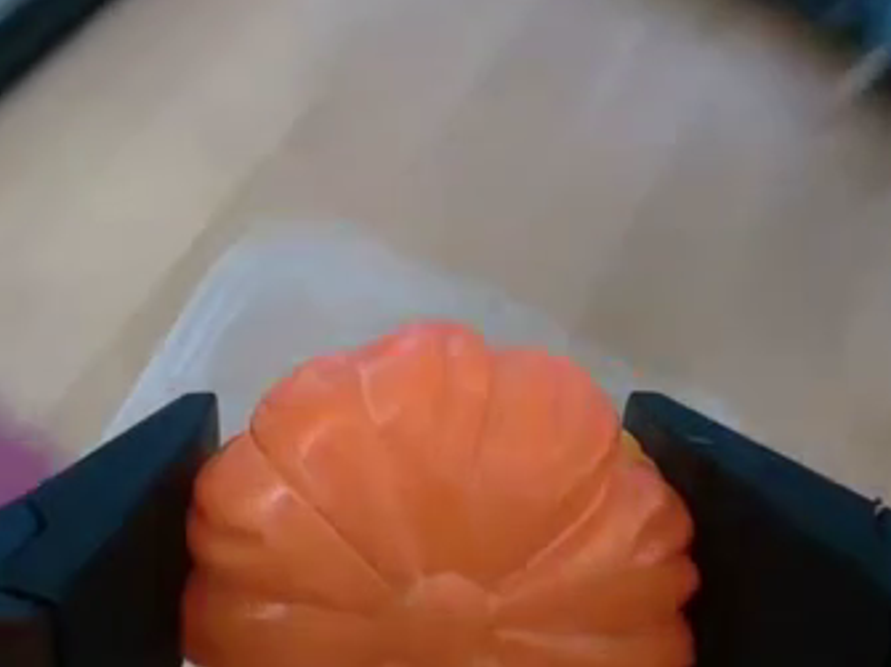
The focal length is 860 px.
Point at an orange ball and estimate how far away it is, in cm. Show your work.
Pixel: (434, 548)
Endpoints: (187, 540), (690, 540)
Apparent span = 690 - 187 = 503 px
Physical span ≈ 4.9 cm
Depth = focal length · physical span / apparent span = 860 · 4.9 / 503 = 8.4 cm
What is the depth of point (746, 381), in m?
0.339
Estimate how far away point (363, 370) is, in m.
0.087
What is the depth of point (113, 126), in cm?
34.7
